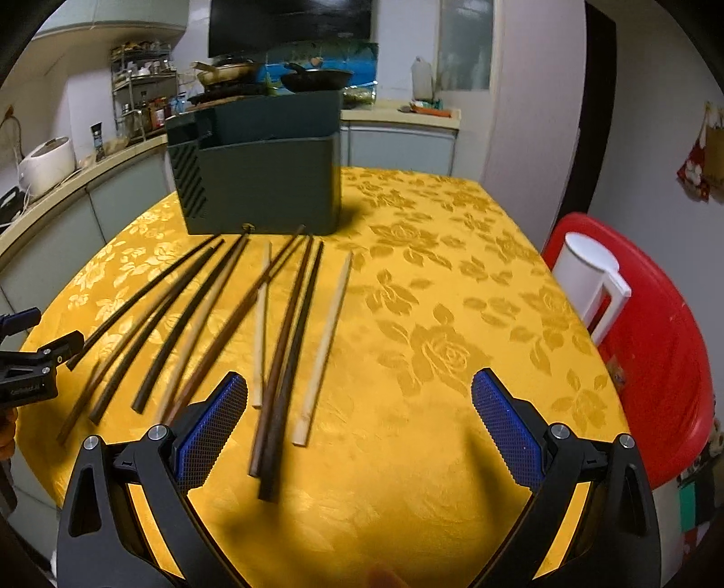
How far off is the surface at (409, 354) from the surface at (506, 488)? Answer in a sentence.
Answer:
Going straight from the surface at (506, 488) to the surface at (409, 354) covers 11.4 cm.
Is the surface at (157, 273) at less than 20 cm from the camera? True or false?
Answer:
false
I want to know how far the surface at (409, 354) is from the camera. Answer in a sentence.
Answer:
The z-distance from the camera to the surface at (409, 354) is 19.2 cm.
